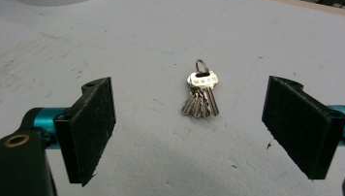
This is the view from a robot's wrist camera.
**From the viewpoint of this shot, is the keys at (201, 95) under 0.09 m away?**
no

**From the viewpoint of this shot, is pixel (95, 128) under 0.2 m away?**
yes

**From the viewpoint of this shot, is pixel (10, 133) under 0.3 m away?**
yes

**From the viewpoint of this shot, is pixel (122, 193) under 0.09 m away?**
no

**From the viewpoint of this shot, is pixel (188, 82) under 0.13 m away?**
no

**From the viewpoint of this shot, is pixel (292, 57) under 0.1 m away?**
no

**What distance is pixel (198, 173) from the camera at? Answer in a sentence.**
Its depth is about 0.136 m.

